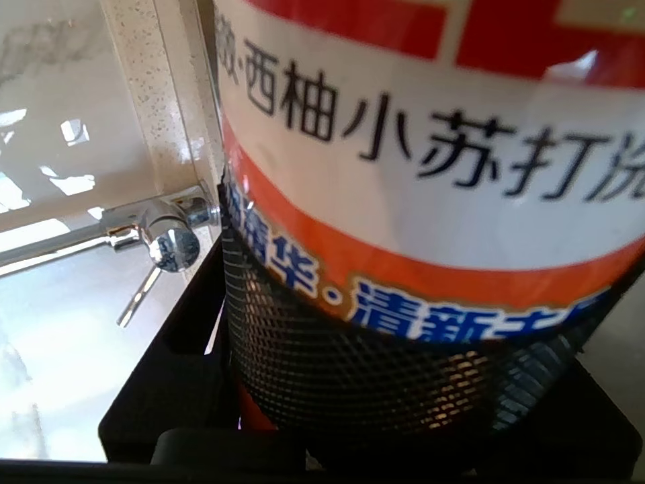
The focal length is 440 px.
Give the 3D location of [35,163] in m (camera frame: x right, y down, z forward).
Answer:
(-0.286, -0.079, 0.423)

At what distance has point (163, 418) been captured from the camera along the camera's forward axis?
74 millimetres

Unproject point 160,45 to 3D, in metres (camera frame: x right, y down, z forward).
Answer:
(-0.161, -0.195, 0.427)

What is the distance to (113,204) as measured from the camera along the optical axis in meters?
0.477

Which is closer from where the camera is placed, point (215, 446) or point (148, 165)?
point (215, 446)

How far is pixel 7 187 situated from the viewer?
0.418m

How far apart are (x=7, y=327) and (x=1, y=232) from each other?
0.113 metres

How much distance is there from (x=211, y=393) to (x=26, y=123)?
443 millimetres

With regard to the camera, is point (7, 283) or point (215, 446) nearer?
point (215, 446)

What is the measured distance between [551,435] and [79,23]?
478mm

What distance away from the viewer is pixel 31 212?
0.437 meters

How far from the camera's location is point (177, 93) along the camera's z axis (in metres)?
0.449

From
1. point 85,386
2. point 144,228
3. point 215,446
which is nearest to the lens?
point 215,446

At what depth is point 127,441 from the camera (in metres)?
0.070

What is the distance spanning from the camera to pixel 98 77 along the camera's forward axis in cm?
42.1

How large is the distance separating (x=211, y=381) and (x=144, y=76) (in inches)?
17.10

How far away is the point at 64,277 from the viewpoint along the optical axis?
0.479 meters
